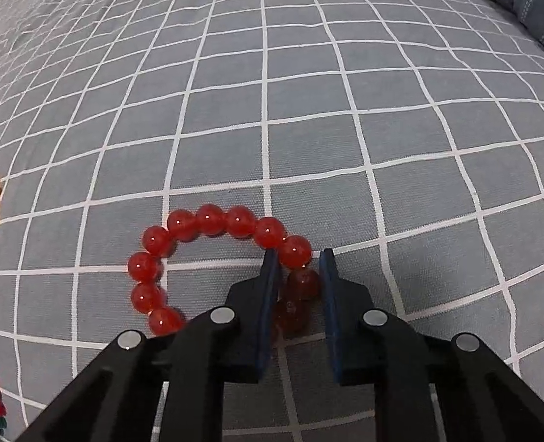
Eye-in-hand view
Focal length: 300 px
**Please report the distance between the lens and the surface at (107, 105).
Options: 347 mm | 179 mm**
179 mm

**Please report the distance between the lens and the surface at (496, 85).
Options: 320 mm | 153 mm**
153 mm

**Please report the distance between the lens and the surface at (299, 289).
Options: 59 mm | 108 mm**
108 mm

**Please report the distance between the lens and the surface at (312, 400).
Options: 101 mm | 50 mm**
101 mm

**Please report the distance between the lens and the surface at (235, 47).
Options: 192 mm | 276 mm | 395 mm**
192 mm

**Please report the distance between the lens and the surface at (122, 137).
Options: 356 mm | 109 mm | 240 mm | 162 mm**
162 mm

